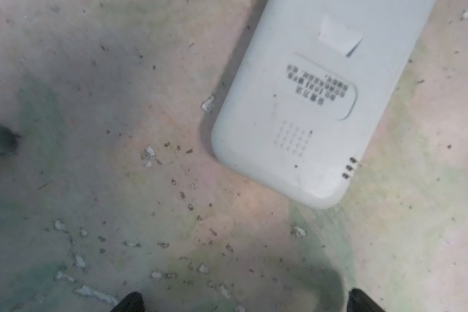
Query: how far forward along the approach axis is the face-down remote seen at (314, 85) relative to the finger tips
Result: 1.0 inches
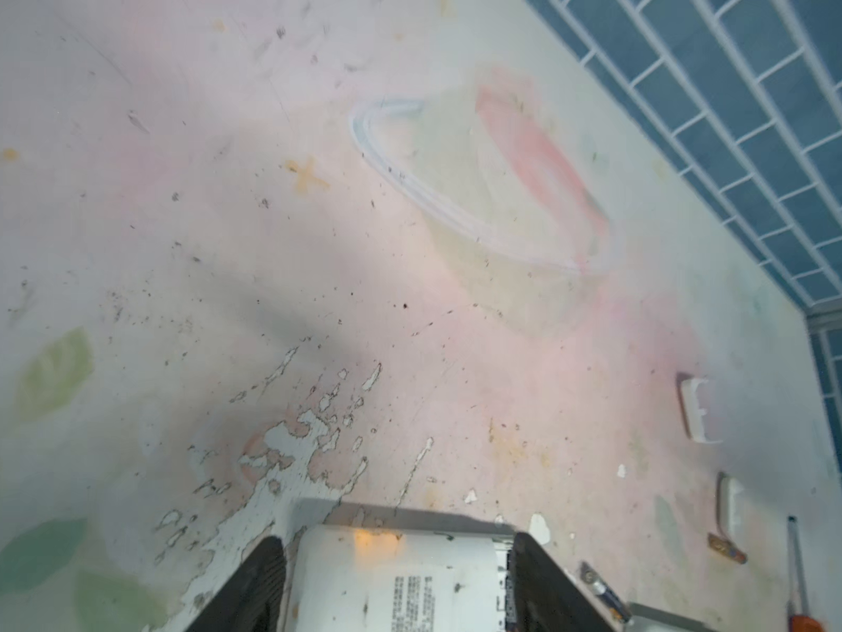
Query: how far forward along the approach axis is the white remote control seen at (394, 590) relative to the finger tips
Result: 1.1 inches
